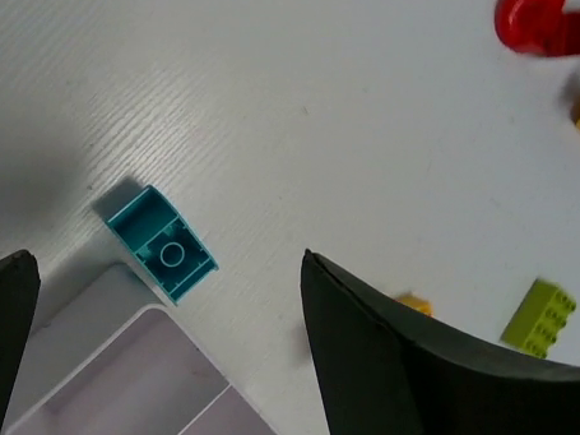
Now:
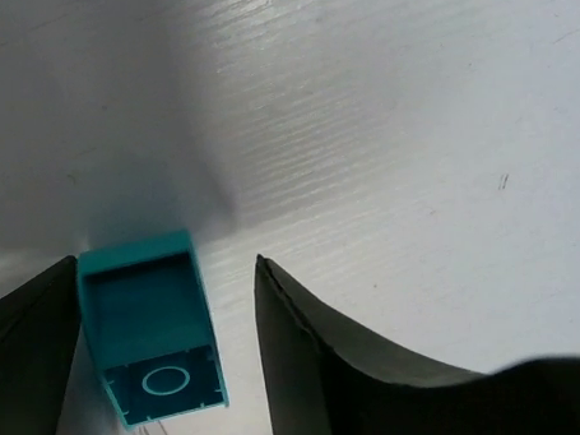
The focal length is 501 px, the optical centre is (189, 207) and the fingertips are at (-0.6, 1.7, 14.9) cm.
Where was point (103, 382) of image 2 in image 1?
[139, 261]
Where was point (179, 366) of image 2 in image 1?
[176, 242]
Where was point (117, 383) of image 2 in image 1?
[148, 261]
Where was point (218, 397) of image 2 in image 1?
[210, 264]
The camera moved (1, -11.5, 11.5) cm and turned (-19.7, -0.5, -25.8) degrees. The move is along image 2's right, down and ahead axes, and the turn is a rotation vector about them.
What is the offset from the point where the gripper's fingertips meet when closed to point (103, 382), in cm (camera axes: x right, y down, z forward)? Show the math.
In image 1: (139, 261)
Lens distortion: small
Corrected for the turn = (139, 261) rotated by (19.7, 0.5, 25.8) degrees = (162, 65)
Disparity in y = 65 - 382 = -317 px
Pixels from centre = 65 - 207 = -142 px
Depth = (focal length * move down - pixels from centre * move ahead) / disparity = (501 * (-11.5) - (-142) * 11.5) / (-317) = (-5761.5 - (-1633)) / (-317) = -4128.5 / (-317) = 13.0 cm
Right of the camera = (x - centre x) * depth / focal length = (103 - 189) * 13.0 / 501 = -2.2 cm
Down from the camera = (y - centre y) * depth / focal length = (382 - 207) * 13.0 / 501 = 4.5 cm
Offset = (right, down, depth) - fingertips = (-2.2, 4.5, 13.0) - (-0.6, 1.7, 14.9) = (-1.6, 2.8, -1.9) cm
Between the fingers? maybe
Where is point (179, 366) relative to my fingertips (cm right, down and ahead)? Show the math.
In image 1: (176, 242)
Lens distortion: small
Corrected for the turn = (176, 242) rotated by (19.7, 0.5, 25.8) degrees = (205, 64)
Disparity in y = 64 - 366 = -302 px
Pixels from centre = 64 - 207 = -143 px
Depth = (focal length * move down - pixels from centre * move ahead) / disparity = (501 * (-11.5) - (-143) * 11.5) / (-302) = (-5761.5 - (-1644.5)) / (-302) = -4117 / (-302) = 13.6 cm
Right of the camera = (x - centre x) * depth / focal length = (179 - 189) * 13.6 / 501 = -0.3 cm
Down from the camera = (y - centre y) * depth / focal length = (366 - 207) * 13.6 / 501 = 4.3 cm
Offset = (right, down, depth) - fingertips = (-0.3, 4.3, 13.6) - (-0.6, 1.7, 14.9) = (0.3, 2.6, -1.3) cm
Between the fingers? maybe
